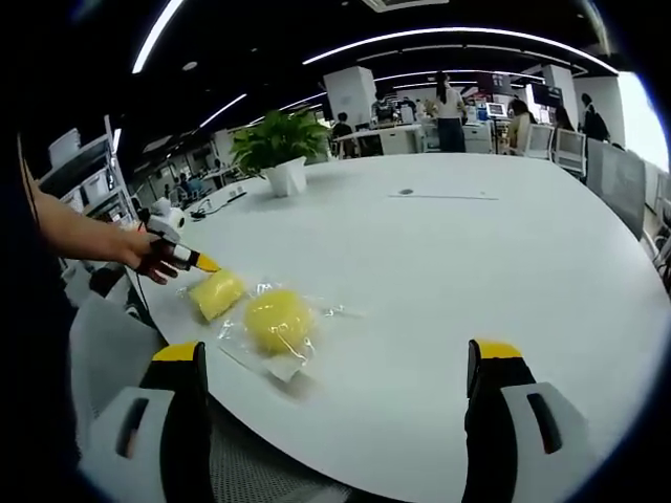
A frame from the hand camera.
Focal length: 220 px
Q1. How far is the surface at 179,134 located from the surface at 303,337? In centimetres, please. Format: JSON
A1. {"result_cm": 699.3}

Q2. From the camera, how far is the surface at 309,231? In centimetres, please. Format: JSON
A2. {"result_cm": 49.9}

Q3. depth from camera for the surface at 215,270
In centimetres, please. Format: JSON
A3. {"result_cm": 36.4}

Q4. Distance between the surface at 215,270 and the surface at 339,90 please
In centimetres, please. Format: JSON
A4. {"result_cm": 591.8}

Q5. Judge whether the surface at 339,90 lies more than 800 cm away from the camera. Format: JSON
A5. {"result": false}

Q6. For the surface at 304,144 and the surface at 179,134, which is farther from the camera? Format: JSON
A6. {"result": "surface at 179,134"}

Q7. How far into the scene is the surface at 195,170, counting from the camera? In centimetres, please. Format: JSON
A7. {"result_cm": 511.0}

